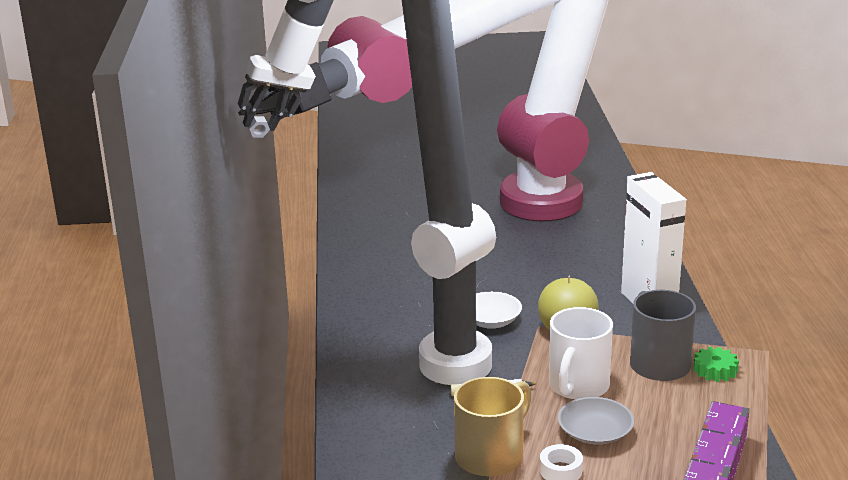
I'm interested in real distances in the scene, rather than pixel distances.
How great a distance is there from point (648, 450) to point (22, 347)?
1.991 meters

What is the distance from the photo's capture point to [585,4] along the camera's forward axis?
191.2cm

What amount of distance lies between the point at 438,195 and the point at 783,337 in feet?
5.692

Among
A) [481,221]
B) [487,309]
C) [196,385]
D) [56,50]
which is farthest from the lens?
[56,50]

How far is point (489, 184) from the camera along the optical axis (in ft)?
7.042

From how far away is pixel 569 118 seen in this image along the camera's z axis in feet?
6.430

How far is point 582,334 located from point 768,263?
72.83 inches

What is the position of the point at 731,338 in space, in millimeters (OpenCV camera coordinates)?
(728, 233, 3014)

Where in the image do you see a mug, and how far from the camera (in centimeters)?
[580, 357], 155.3 centimeters

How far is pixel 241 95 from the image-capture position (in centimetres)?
170.0

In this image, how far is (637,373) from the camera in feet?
5.345

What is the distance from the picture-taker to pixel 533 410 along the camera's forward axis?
1.563 metres

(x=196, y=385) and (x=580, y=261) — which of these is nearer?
(x=196, y=385)

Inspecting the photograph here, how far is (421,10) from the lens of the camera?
1.430 metres

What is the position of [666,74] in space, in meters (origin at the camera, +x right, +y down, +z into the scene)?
(0.745, -0.509, 3.914)

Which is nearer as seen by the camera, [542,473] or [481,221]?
[542,473]

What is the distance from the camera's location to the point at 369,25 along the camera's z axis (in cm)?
189.8

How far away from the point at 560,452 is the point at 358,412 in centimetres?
26.2
